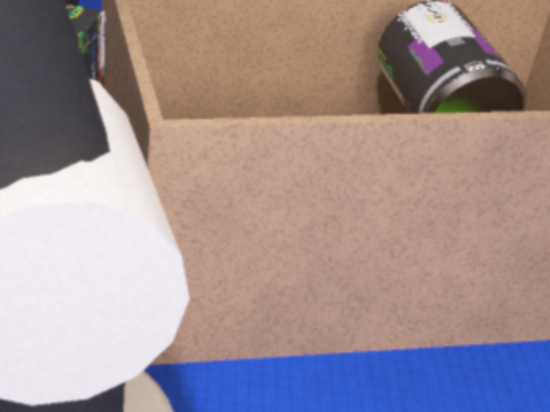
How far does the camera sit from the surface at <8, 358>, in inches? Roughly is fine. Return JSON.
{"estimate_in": 13}
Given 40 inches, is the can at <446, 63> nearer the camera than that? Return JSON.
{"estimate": true}
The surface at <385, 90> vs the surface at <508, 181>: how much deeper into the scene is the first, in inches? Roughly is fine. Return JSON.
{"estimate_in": 10}
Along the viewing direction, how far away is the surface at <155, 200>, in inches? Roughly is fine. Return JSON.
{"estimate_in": 14}
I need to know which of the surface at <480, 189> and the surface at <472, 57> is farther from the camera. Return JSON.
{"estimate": "surface at <472, 57>"}
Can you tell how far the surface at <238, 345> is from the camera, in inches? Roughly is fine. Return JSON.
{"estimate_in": 22}
